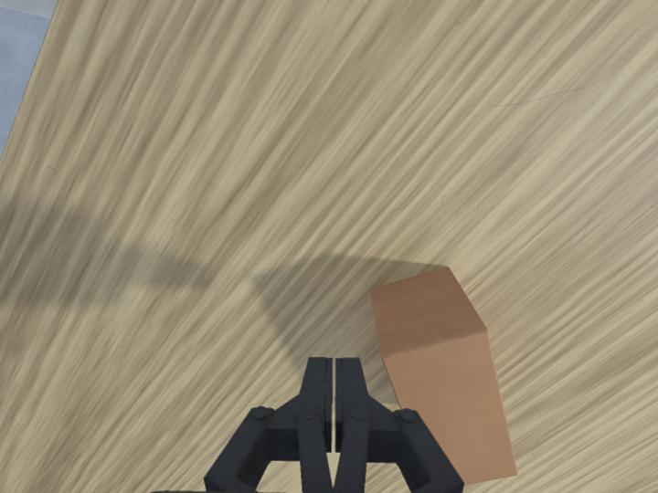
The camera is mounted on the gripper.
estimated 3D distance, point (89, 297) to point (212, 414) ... 11.0 cm.
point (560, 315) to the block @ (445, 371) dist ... 9.9 cm.
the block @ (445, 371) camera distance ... 14.9 cm.
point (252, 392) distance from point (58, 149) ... 17.4 cm.
